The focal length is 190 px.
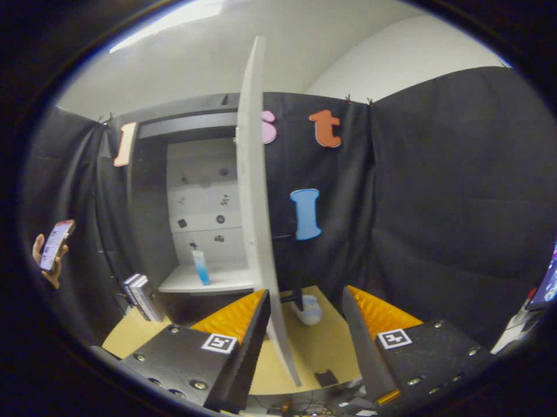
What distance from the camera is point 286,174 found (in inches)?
37.07

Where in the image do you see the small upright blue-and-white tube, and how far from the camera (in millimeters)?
(200, 267), 530 millimeters

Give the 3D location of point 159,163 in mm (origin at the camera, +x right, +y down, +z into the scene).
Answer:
(-503, -215, 660)

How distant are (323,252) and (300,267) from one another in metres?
0.154

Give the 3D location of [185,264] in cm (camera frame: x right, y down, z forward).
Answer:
(-41.1, 27.1, 72.5)

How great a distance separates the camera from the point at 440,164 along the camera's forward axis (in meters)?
0.536

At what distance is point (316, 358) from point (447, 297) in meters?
0.580

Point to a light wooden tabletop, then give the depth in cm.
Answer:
[314,347], 47.8 cm

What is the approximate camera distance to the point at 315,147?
3.091 feet

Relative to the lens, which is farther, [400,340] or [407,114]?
[407,114]

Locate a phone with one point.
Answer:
(55, 245)

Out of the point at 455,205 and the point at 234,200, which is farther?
the point at 234,200

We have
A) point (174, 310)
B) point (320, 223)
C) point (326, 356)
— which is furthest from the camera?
point (320, 223)

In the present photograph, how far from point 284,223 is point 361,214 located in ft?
1.376

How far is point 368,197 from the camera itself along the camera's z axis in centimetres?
95.3

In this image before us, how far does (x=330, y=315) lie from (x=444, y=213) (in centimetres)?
68.4

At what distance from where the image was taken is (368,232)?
3.182ft

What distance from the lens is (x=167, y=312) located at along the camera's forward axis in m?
0.481

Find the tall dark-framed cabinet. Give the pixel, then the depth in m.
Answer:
[185, 191], 0.764 m

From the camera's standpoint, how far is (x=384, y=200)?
0.880 m

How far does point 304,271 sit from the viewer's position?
0.981m
